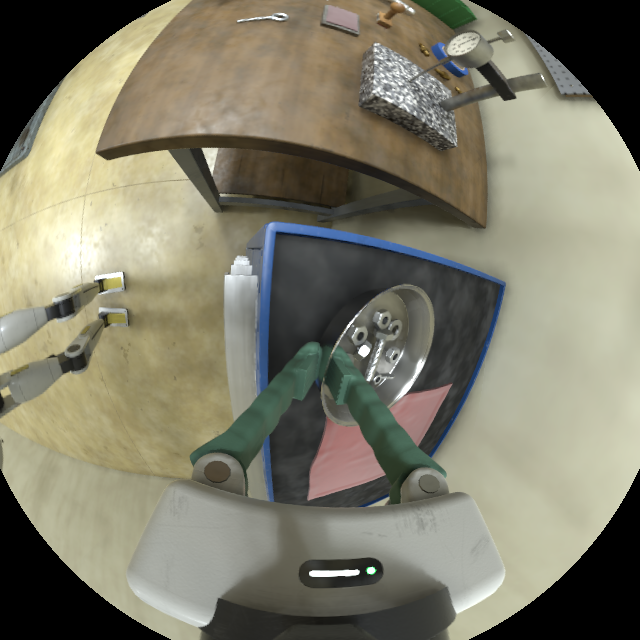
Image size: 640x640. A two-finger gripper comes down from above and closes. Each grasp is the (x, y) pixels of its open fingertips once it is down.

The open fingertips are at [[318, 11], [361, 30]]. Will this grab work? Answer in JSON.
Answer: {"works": true}

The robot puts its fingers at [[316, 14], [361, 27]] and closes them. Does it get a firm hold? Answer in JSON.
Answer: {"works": true}

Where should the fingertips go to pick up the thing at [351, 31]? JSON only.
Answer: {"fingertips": [[316, 14], [362, 29]]}

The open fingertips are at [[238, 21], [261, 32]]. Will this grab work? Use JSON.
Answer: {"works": false, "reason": "slips"}

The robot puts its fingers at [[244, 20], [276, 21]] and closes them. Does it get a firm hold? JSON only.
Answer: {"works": false, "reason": "finger_hits_object"}

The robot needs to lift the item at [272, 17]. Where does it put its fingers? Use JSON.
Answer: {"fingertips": [[266, 15], [288, 24]]}

